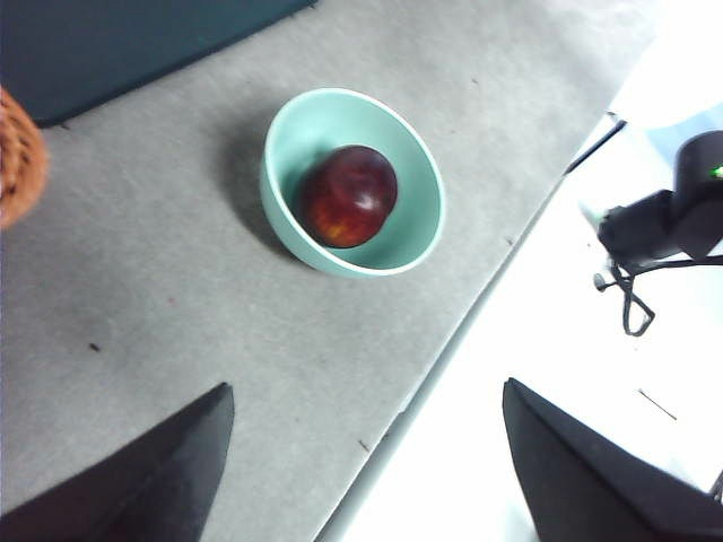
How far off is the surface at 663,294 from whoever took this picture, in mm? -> about 531 mm
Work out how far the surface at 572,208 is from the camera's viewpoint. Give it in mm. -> about 498 mm
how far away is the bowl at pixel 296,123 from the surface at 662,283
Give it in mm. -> about 426 mm
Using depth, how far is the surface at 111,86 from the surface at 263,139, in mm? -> about 92 mm
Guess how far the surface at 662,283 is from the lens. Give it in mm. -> about 536 mm
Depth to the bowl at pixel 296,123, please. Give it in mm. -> about 314 mm
